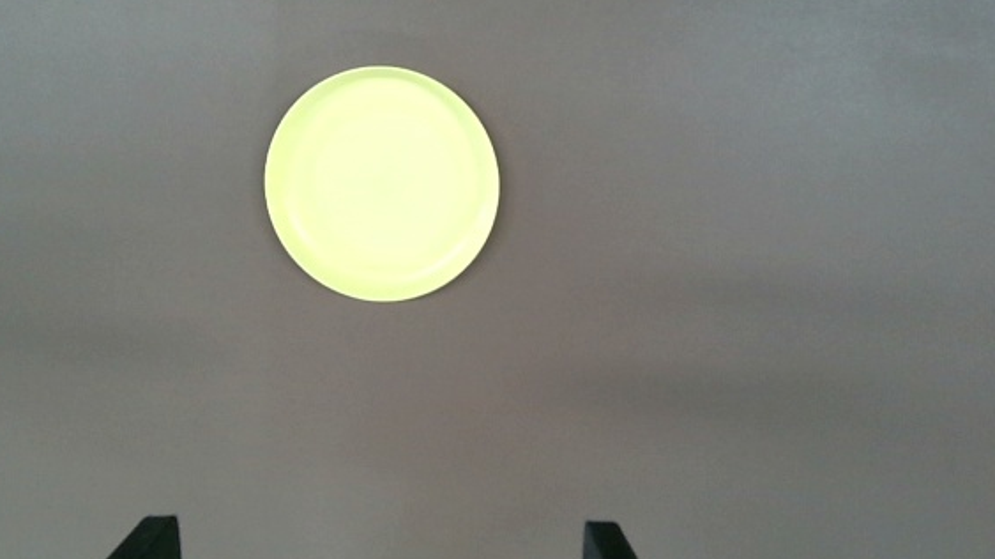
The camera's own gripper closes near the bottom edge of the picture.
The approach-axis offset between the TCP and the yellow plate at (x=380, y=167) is forty centimetres.
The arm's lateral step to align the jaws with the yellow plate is three centimetres left.
